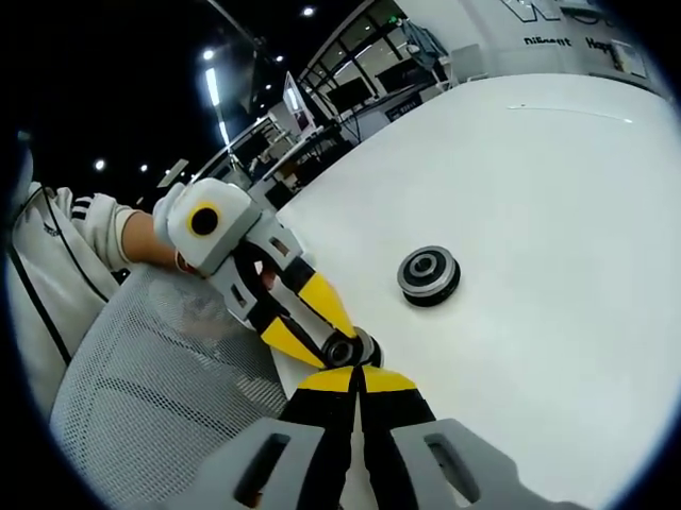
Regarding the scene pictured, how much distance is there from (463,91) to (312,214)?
0.740m

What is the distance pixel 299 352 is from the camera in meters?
0.133

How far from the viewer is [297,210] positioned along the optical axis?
49.7 centimetres

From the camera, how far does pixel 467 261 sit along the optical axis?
14.9 centimetres

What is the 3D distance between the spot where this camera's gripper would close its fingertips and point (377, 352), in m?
0.015

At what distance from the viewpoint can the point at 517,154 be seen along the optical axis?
0.622 ft

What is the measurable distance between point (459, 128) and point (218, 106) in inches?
171.22

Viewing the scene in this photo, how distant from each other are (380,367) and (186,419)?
0.535 feet

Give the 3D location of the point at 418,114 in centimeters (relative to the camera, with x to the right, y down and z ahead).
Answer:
(22.4, -47.4, 58.9)

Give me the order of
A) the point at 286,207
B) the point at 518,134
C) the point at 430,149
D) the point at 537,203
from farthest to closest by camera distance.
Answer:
the point at 286,207, the point at 430,149, the point at 518,134, the point at 537,203

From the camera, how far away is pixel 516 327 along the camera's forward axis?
0.097 metres

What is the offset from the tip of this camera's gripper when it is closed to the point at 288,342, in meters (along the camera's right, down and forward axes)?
(-0.043, -0.009, 0.011)

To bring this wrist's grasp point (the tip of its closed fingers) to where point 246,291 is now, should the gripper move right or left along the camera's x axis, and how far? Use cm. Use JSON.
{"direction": "left", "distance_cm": 8.3}

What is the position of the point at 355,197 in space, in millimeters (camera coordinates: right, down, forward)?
(11, -103, 352)

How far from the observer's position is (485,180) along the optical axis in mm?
196

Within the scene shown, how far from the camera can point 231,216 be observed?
157 millimetres

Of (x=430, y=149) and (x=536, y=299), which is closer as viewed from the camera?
(x=536, y=299)

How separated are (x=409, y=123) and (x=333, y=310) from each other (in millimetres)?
615

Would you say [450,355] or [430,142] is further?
[430,142]

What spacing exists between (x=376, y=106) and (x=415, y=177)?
2023mm

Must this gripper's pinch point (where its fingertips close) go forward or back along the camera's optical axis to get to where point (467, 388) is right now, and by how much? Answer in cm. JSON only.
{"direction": "back", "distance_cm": 3.3}

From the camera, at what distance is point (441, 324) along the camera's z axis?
0.130 metres

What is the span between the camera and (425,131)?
41.9 centimetres

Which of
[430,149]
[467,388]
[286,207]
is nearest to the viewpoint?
[467,388]

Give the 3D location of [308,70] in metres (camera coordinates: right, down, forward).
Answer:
(-0.851, -3.944, 3.355)

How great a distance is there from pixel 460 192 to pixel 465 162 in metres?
0.074

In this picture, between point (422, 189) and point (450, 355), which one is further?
point (422, 189)
